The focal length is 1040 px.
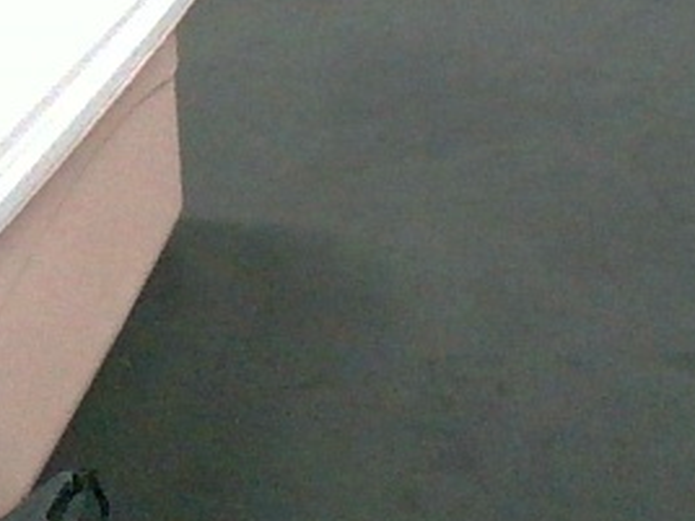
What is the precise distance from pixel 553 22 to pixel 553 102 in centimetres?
18.1

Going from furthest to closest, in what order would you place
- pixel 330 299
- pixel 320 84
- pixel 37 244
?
pixel 320 84
pixel 330 299
pixel 37 244

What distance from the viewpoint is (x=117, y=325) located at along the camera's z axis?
1.564 ft

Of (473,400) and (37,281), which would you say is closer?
(37,281)

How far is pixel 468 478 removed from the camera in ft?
1.342

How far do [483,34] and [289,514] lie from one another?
0.573m

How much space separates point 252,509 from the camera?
1.314 feet

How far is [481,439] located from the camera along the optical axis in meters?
0.429

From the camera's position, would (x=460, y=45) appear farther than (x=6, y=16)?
Yes

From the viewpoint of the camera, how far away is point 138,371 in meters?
0.476

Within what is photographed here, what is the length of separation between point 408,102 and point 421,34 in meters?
0.148

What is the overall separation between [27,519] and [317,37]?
2.655ft

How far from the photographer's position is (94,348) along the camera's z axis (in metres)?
0.444

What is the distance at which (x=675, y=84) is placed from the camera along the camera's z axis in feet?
2.532

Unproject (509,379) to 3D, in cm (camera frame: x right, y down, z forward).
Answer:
(7.3, 5.4, 46.3)

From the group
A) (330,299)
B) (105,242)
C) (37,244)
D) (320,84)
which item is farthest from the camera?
(320,84)

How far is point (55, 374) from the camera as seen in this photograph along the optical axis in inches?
15.69

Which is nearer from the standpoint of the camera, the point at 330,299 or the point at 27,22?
the point at 27,22

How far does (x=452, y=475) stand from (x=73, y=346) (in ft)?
0.521

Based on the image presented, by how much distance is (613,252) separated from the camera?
0.556 m

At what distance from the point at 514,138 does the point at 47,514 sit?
0.622 m

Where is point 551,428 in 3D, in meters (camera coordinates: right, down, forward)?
(0.086, 0.071, 0.432)

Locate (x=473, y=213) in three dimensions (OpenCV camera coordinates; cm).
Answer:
(7.3, -2.7, 60.0)
